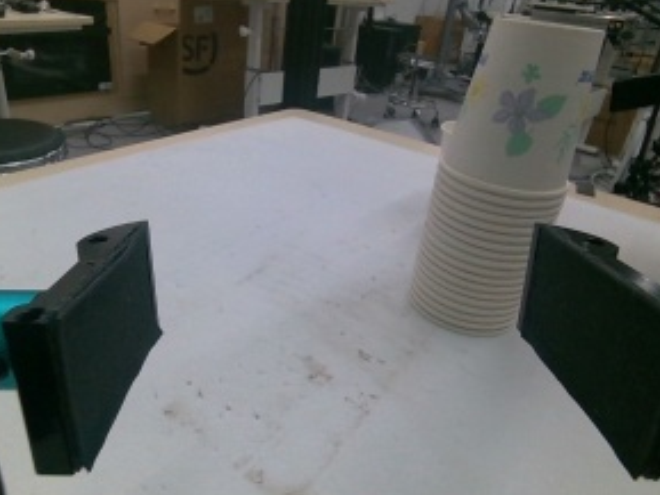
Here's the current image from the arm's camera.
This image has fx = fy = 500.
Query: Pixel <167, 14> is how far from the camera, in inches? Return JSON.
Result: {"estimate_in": 104.2}
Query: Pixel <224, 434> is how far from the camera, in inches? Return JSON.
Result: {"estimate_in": 8.6}
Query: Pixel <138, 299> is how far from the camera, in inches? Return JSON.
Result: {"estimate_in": 3.6}
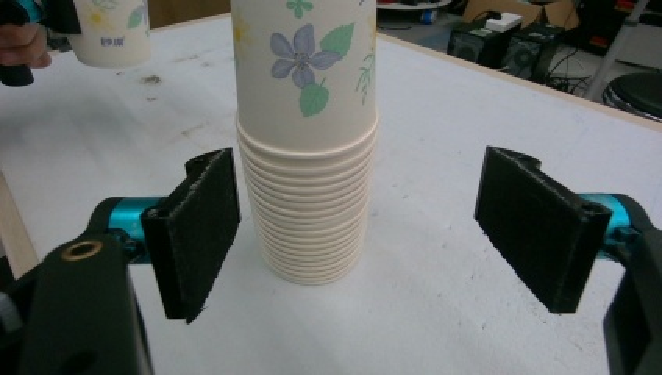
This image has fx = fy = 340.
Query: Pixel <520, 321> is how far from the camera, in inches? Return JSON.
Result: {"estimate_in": 7.8}
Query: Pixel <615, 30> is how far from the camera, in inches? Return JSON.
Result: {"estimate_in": 79.5}
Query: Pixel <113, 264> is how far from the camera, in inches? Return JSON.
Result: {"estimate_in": 2.4}
